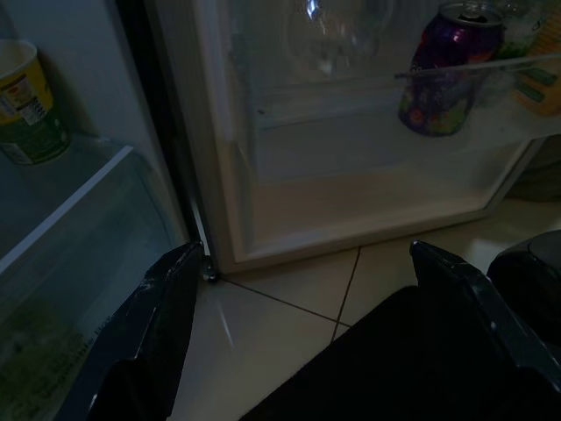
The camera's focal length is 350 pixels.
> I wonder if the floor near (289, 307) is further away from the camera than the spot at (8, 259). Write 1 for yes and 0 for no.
1
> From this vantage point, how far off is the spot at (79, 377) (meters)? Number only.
0.063
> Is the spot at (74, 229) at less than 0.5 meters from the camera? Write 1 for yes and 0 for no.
1
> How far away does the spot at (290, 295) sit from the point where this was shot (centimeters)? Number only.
62.0
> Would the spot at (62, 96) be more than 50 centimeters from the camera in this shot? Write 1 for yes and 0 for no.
0
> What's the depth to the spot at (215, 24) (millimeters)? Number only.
280
